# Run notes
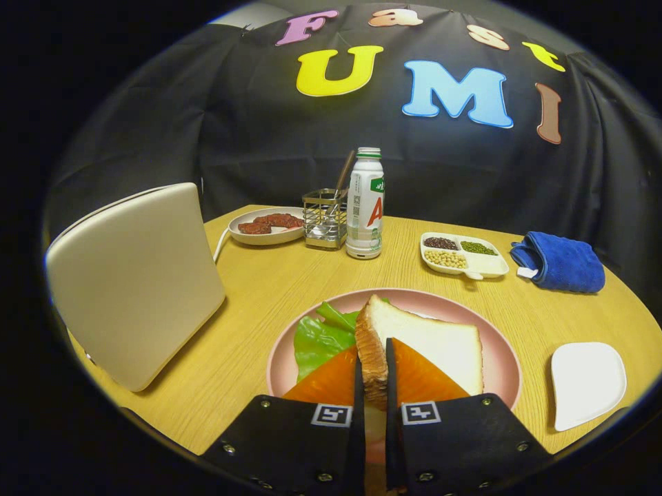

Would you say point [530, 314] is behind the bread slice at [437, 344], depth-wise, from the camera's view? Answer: yes
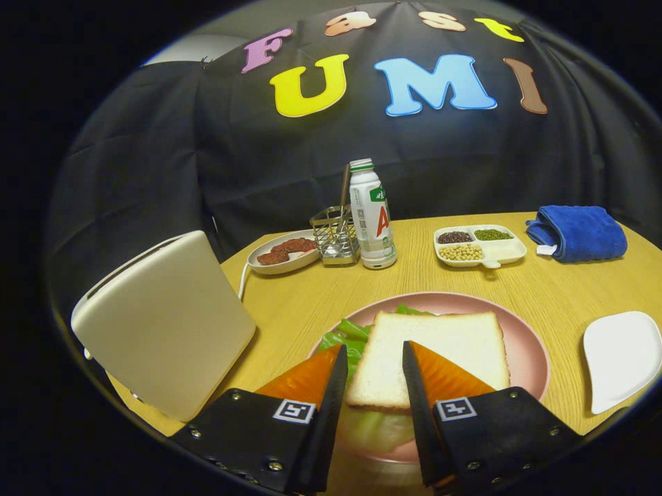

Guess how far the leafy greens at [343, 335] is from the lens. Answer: 20.8 centimeters
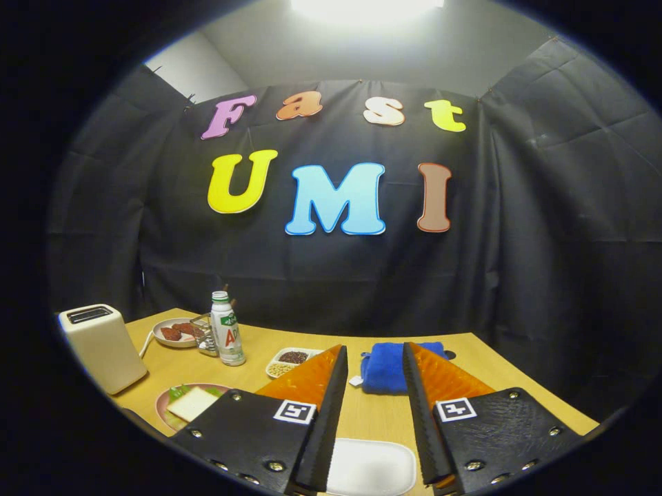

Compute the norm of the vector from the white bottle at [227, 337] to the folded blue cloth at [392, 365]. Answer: 36.3 centimeters
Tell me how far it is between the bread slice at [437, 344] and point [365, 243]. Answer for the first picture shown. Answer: 25.6 centimeters
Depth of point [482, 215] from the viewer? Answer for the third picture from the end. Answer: 62.1 centimeters
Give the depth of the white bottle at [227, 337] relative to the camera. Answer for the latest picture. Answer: 43.8 centimeters
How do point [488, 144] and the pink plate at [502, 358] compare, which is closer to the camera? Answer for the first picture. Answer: the pink plate at [502, 358]
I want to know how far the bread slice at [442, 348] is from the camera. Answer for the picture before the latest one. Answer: 12.7 centimeters
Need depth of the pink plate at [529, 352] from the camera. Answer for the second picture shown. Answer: 11.3 centimeters
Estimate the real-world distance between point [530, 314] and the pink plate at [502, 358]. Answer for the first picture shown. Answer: 14.3 centimeters
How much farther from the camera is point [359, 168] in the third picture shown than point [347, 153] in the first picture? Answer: 15.8 centimeters
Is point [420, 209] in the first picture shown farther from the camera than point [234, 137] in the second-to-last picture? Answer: no
